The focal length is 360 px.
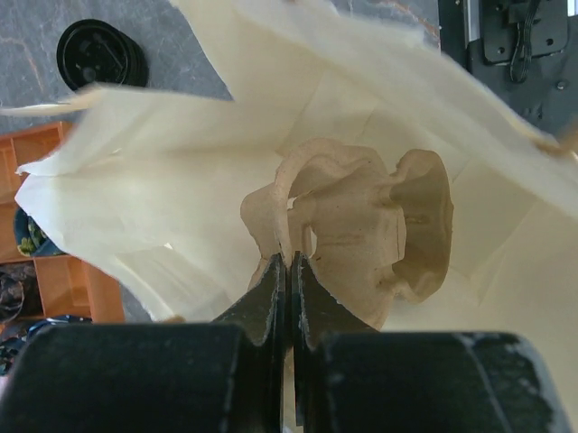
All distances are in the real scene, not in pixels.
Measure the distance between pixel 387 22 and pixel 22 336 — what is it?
588 mm

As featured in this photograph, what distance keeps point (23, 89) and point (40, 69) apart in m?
0.04

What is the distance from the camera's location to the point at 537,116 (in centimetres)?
34.1

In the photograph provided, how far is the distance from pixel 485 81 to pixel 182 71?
13.70 inches

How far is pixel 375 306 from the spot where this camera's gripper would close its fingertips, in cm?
7.1

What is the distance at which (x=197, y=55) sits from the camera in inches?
17.17

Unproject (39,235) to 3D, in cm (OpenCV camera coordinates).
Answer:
(-34.1, 2.4, 46.8)

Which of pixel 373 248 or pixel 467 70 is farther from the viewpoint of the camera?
pixel 467 70

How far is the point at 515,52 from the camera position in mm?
338

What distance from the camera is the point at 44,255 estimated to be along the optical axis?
474 millimetres

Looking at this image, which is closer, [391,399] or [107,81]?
[391,399]

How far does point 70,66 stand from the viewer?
41.8cm

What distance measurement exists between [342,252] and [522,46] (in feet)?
0.99

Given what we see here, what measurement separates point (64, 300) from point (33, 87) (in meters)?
0.32

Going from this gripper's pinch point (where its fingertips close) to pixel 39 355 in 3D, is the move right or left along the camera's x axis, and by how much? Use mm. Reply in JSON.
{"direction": "left", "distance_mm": 22}

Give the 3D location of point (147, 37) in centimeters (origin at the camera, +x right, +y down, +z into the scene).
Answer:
(-18.9, -23.3, 45.2)

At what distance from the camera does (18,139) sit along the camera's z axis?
0.48m

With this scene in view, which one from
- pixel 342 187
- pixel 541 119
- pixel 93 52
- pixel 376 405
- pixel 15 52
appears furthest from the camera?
pixel 15 52

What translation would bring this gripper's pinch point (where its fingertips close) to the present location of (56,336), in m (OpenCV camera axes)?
(-0.022, -0.007, -0.115)

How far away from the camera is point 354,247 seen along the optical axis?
19.3 cm

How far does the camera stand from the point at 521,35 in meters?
0.34

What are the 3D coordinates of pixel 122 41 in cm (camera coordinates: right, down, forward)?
(-20.0, -20.5, 40.8)

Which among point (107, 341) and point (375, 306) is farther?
point (375, 306)

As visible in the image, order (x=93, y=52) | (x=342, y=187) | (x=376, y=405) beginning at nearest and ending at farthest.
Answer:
(x=376, y=405) < (x=342, y=187) < (x=93, y=52)

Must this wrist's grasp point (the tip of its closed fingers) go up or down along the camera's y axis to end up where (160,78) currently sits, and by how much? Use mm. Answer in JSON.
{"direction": "up", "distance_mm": 198}

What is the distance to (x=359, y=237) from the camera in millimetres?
192
